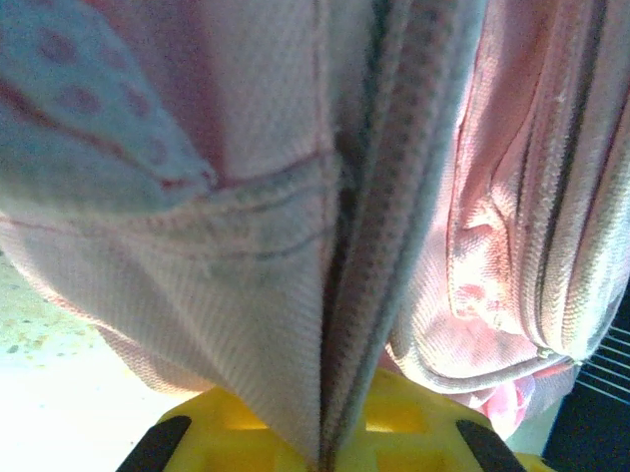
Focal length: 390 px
Measure how far the surface at <332, 275> and the surface at <106, 249> are from each other.
Answer:
3.7 centimeters
Give me the range from the camera to the surface at <429, 421>.
Answer:
6.2 centimeters
Depth estimate for the surface at <332, 275>, please.
Answer:
6.7 centimeters
Could you work out the distance between the surface at <420, 441> and the surface at <478, 227>?
Answer:
7.5 centimeters
